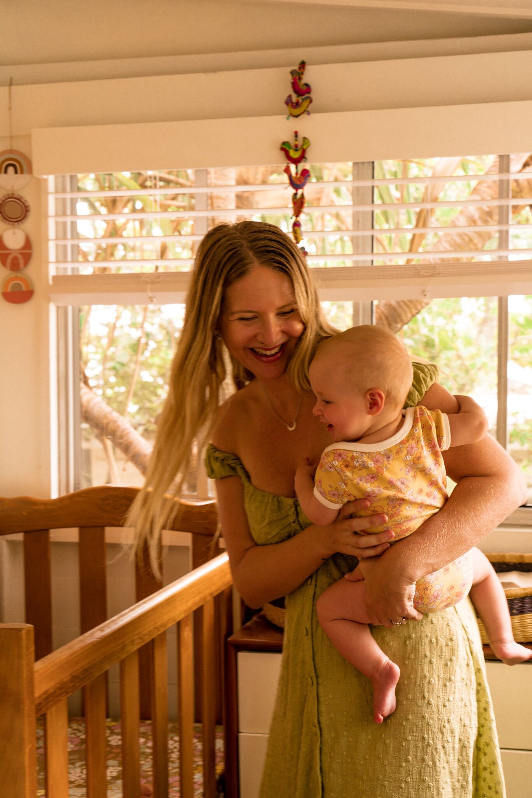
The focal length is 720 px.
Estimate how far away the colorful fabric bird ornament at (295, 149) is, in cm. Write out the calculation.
Edge pixels: (285, 157), (307, 138)
Real size ≈ 9.4 cm
Size in the image = √((307 − 285)² + (157 − 138)²) = 29 px
Depth = focal length × real size / size in the image = 720 × 9.4 / 29 = 233.4 cm
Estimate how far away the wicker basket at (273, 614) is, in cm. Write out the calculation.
Edge pixels: (281, 597), (281, 628)
Real size ≈ 8.6 cm
Size in the image = 628 − 597 = 31 px
Depth = focal length × real size / size in the image = 720 × 8.6 / 31 = 199.7 cm
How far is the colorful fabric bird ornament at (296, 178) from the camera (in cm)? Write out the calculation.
Edge pixels: (284, 172), (310, 173)
Real size ≈ 8.1 cm
Size in the image = √((310 − 284)² + (173 − 172)²) = 26 px
Depth = focal length × real size / size in the image = 720 × 8.1 / 26 = 224.3 cm
